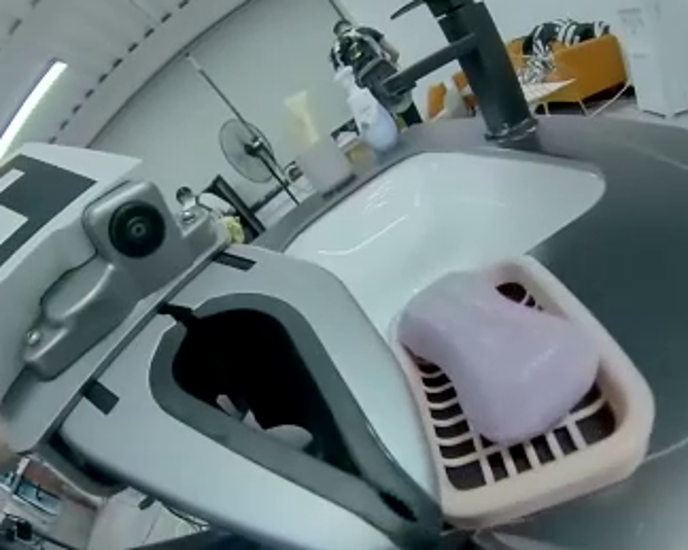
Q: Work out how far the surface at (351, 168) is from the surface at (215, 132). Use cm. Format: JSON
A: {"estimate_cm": 435.5}
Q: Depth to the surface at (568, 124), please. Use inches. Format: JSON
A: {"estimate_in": 12.8}
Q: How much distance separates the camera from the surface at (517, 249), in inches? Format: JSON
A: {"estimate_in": 8.8}
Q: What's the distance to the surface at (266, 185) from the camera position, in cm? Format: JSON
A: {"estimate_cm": 459.6}
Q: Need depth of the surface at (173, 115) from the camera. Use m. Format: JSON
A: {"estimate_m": 4.096}
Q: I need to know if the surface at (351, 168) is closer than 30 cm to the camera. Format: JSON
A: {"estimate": false}
